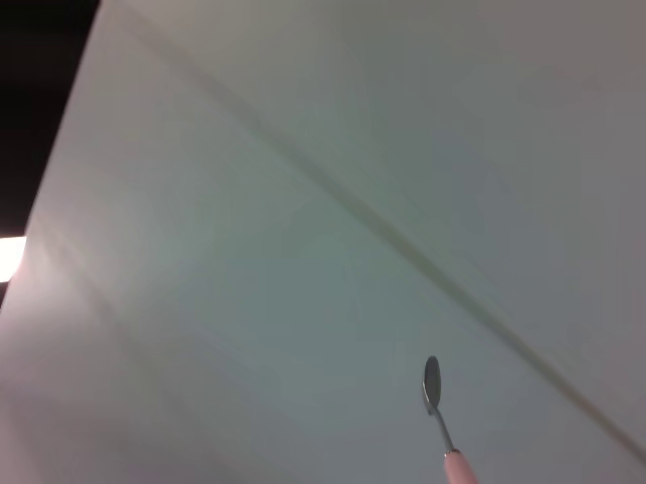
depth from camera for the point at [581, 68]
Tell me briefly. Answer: Looks like 56 centimeters.
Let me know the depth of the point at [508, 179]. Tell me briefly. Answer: Depth: 60 centimeters.
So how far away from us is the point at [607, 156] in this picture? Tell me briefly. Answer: Looks like 56 centimeters.
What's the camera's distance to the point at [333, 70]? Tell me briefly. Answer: 66 centimeters from the camera.
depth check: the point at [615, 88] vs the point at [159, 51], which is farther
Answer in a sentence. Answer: I think the point at [159, 51].
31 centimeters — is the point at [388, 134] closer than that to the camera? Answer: No.
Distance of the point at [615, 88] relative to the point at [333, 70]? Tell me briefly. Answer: About 28 centimeters, straight-line.
